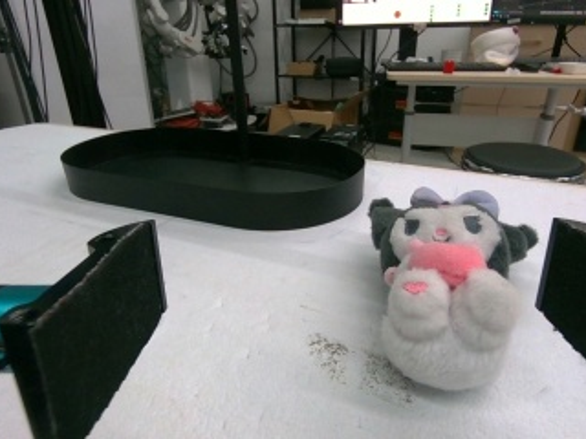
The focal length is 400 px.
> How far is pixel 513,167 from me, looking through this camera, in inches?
roughly 40.3 inches
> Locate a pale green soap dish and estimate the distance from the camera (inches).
I can't tell, because I don't see any pale green soap dish.
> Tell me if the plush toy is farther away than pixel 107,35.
no
